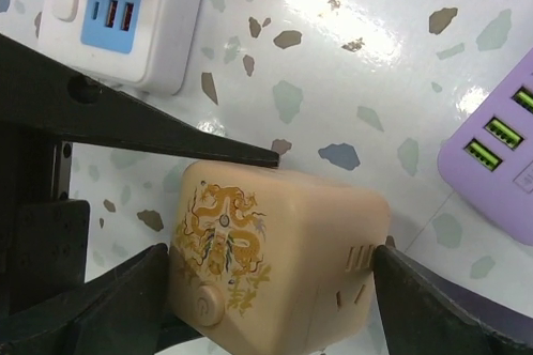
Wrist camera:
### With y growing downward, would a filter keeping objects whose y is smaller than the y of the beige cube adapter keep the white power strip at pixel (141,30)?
yes

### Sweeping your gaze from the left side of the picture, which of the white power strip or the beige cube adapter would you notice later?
the beige cube adapter

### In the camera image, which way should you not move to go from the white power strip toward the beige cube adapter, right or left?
left

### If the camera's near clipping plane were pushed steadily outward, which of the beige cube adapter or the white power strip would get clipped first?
the beige cube adapter

